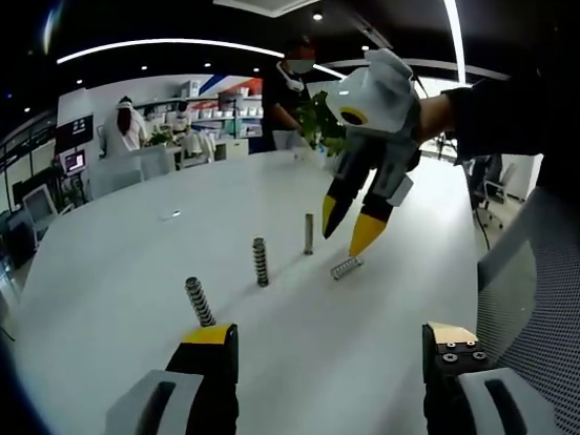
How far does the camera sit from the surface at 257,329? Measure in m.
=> 0.190 m
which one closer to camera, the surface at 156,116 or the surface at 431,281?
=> The surface at 431,281
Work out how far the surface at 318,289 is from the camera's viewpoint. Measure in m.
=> 0.241 m
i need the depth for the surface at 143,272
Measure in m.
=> 0.267 m
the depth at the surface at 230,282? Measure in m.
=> 0.256 m
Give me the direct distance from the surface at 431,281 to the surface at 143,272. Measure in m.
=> 0.400 m
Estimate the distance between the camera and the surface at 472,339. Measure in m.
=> 0.063 m
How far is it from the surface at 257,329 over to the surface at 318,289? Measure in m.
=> 0.086 m
